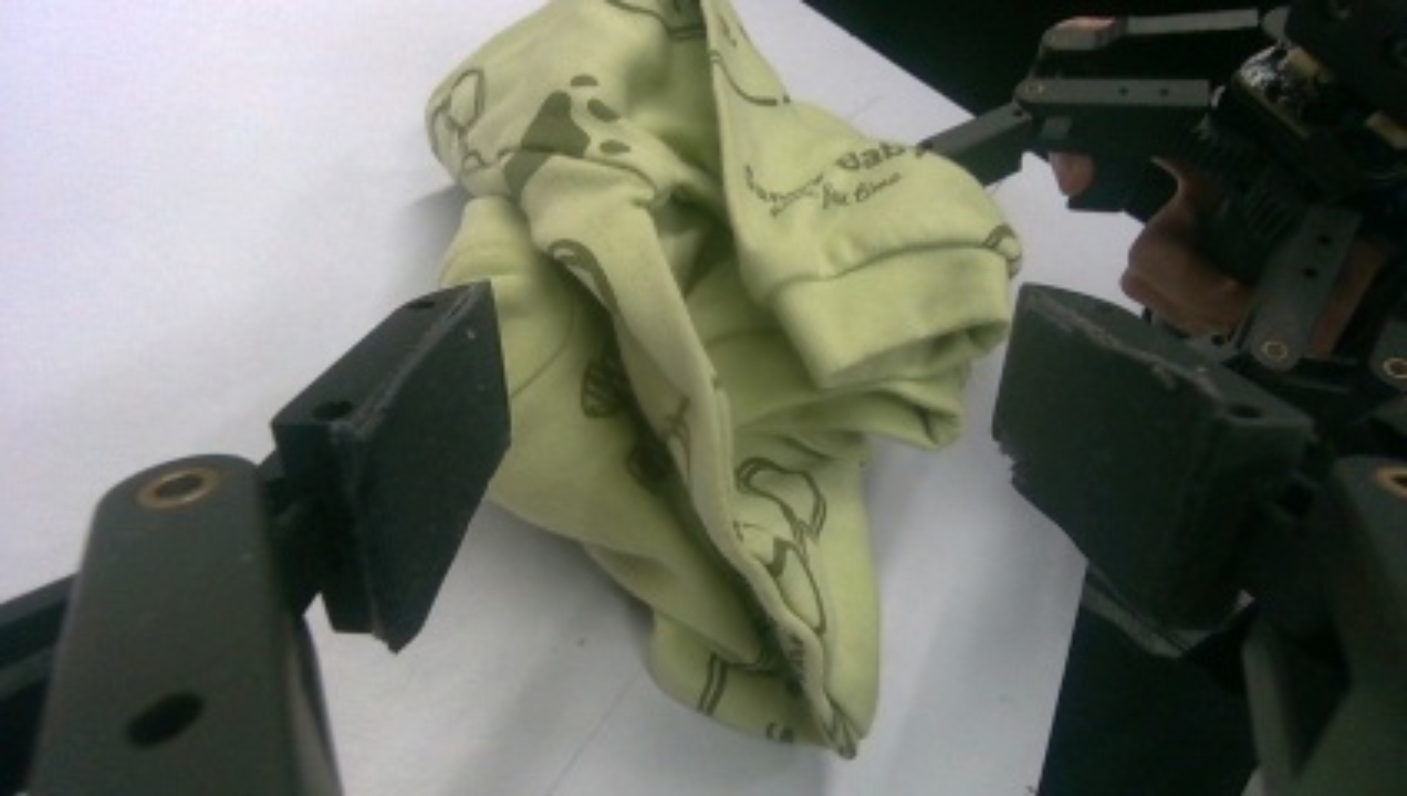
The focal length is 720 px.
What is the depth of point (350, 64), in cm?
28.6
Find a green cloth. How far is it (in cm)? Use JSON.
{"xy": [744, 260], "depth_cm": 15.2}
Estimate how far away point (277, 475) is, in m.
0.07
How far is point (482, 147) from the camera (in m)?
0.18
